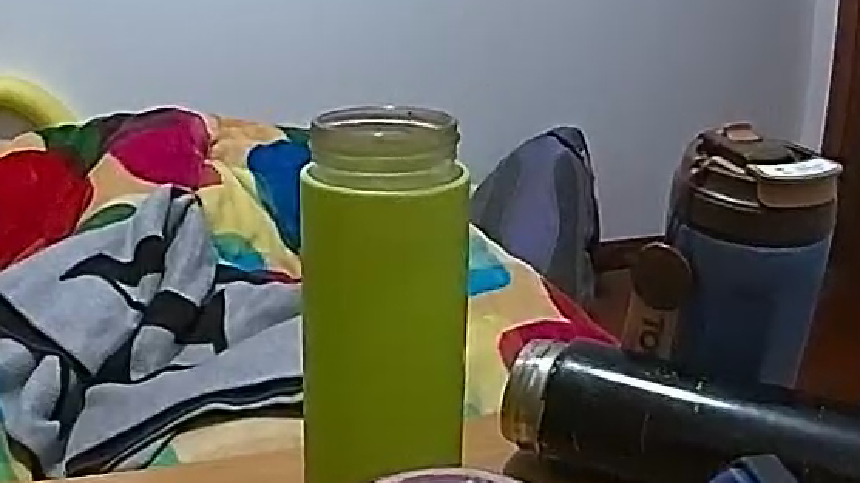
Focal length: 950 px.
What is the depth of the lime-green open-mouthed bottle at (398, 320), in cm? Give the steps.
Real size ≈ 6.1 cm
Edges: (303, 320), (467, 320)
Size in the image = 467 − 303 = 164 px
Distance from the camera = focal length × real size / size in the image = 950 × 6.1 / 164 = 35.3 cm
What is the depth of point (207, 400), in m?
0.662
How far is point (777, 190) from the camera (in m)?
0.384
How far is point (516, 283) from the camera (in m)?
0.872
